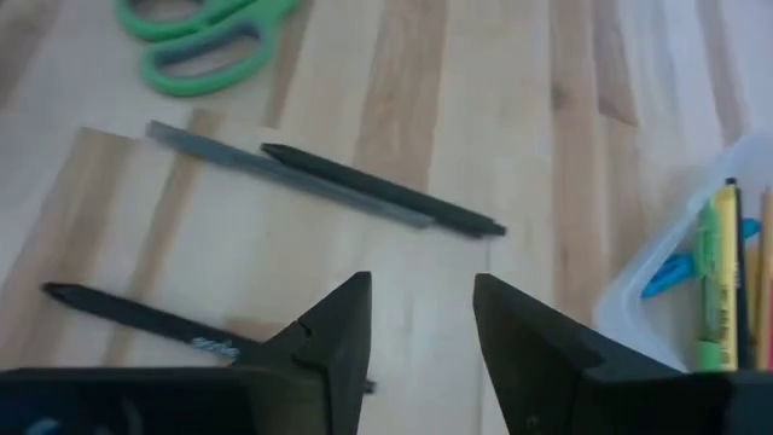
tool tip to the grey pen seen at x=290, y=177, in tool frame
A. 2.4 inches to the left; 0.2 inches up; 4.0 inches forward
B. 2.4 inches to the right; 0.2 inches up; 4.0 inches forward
A.
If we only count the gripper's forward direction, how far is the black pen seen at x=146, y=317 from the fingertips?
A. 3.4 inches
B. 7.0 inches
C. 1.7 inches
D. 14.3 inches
C.
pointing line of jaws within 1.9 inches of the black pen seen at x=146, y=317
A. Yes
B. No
B.
